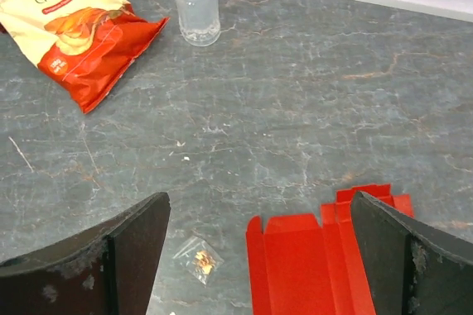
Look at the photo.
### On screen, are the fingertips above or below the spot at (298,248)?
above

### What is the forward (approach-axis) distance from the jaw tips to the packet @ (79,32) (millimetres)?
about 348mm

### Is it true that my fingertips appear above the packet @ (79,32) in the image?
no

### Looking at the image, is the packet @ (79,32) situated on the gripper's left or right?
left

